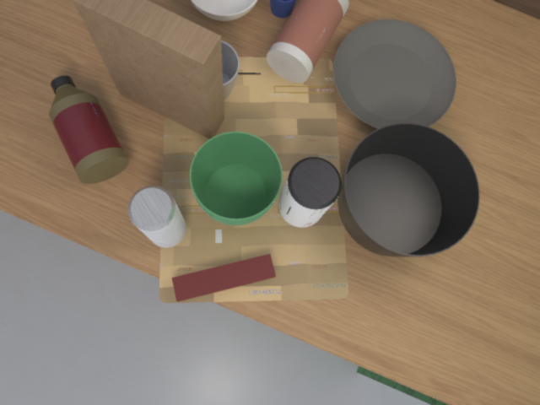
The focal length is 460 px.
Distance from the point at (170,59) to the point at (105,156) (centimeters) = 17
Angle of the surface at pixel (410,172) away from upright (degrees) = 90
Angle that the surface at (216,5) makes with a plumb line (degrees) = 90
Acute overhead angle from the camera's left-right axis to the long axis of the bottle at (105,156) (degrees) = 61
